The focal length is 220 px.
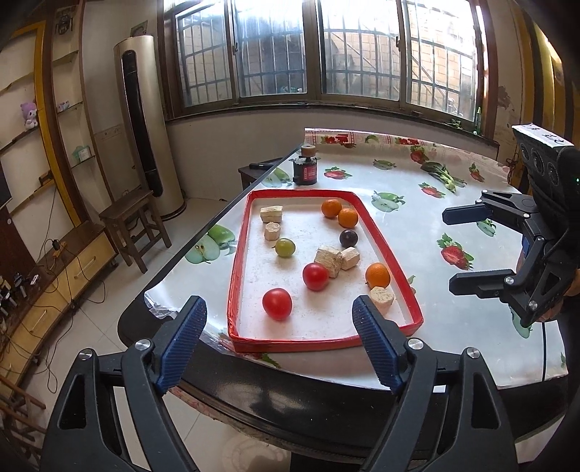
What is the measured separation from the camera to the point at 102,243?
4.155ft

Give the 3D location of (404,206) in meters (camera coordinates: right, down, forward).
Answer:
(0.270, -0.067, 0.423)

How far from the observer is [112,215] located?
114.3cm

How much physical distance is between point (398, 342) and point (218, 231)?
32.6 centimetres

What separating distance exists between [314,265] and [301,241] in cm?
8.7

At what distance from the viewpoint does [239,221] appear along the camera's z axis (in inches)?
15.22

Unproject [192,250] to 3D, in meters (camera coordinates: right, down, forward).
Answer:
(-0.129, 0.018, 0.319)

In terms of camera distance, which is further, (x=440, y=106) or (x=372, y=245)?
(x=440, y=106)

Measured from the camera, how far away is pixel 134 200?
1.281 metres

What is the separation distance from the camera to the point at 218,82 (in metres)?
1.609

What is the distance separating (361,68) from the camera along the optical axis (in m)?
1.188

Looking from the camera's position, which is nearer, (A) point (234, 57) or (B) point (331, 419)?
(B) point (331, 419)

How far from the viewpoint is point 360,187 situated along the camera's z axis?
0.499 meters

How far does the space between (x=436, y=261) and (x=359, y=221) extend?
0.158m

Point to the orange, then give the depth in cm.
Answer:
(377,275), 24.5 cm

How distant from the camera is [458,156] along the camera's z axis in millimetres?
585

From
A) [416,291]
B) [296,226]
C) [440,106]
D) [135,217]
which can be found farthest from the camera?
[135,217]

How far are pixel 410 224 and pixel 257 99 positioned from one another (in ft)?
5.339
